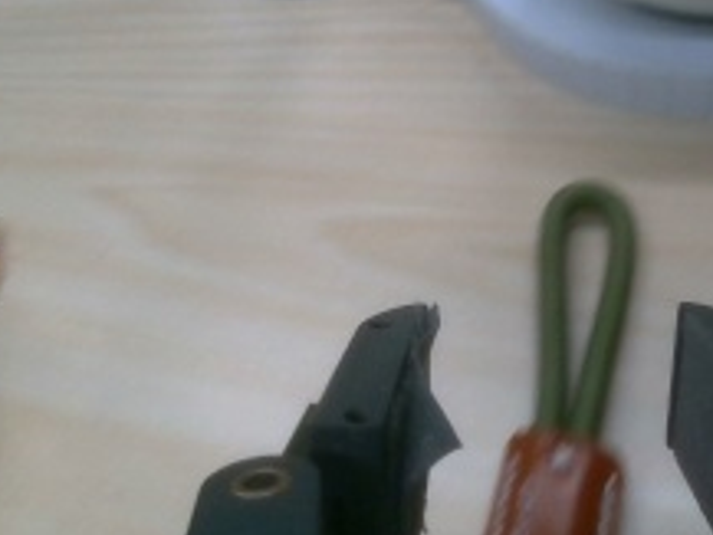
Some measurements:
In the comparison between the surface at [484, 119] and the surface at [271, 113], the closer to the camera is the surface at [484, 119].
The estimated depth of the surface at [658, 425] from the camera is 5.5 inches.
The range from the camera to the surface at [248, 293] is 7.9 inches.
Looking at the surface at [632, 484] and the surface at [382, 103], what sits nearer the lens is the surface at [632, 484].
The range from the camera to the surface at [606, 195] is 6.7 inches.
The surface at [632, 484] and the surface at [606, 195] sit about 2.8 inches from each other.
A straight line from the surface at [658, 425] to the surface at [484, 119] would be 4.1 inches long.
